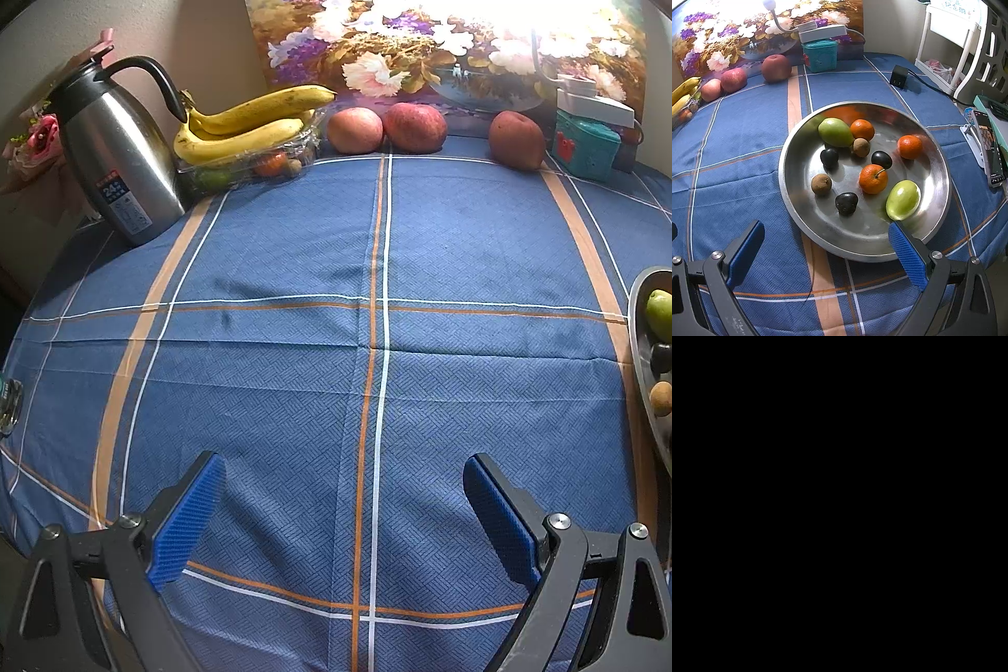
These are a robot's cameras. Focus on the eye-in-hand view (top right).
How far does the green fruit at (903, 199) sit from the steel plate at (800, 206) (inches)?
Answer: That's roughly 5 inches.
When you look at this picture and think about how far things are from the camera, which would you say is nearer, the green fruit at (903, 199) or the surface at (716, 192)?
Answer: That would be the green fruit at (903, 199).
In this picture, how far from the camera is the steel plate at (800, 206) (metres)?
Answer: That's 0.17 metres.
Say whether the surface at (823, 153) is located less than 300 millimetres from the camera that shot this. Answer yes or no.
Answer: Yes.
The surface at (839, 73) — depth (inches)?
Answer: Estimated at 14 inches.
